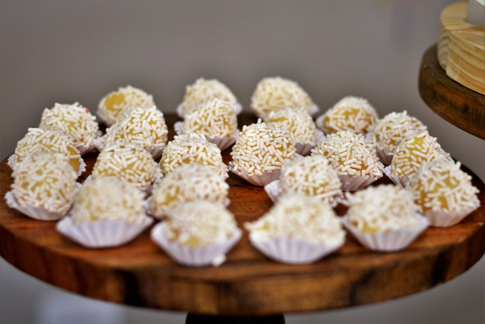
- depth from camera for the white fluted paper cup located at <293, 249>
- about 346 mm
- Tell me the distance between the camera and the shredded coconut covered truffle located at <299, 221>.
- about 349 mm
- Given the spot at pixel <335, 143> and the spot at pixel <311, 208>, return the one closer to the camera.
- the spot at pixel <311, 208>
